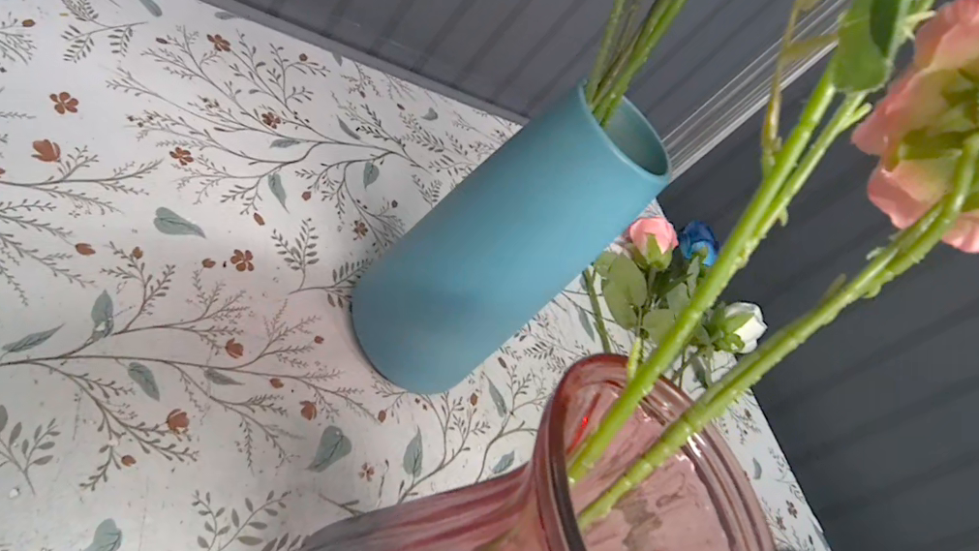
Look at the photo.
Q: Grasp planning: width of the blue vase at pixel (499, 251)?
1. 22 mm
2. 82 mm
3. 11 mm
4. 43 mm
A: 2
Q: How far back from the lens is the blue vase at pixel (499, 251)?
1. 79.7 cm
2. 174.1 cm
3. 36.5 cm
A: 3
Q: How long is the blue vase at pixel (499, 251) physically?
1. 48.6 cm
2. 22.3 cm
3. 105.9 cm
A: 2
